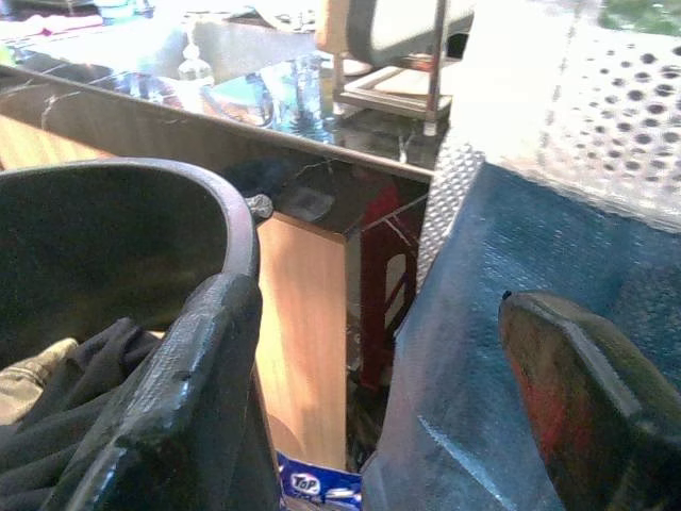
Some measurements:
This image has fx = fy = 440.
The image puts the machine @ <500, 245> at a depth of 24.6 centimetres.
The spot at <517, 316> has a depth from the camera of 9.1 centimetres.
Of the spot at <377, 162> and the spot at <565, 70>, the one nearer the lens is the spot at <565, 70>.
Of the pair the spot at <438, 471> and the spot at <595, 145>, the one farther out is the spot at <438, 471>.
When the spot at <505, 95> and the spot at <604, 62> are compared by camera distance, the farther is the spot at <505, 95>.
Going straight from the machine @ <500, 245> to the spot at <377, 162> covers 18.7 centimetres.
